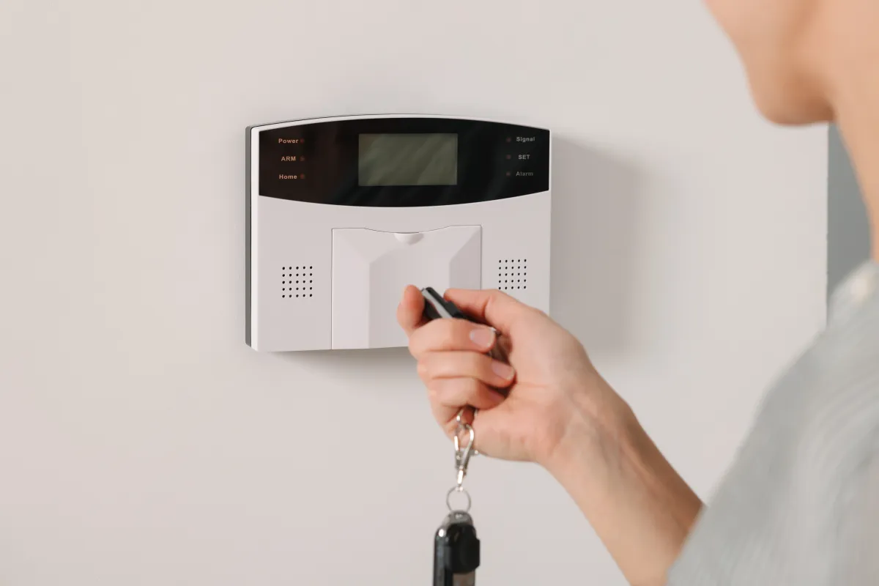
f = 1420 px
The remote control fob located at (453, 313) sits 683mm from the camera.
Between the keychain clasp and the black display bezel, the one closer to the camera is the keychain clasp.
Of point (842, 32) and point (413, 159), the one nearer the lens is point (842, 32).
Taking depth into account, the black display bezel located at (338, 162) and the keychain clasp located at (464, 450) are 207mm apart.
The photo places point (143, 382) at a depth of 800mm.
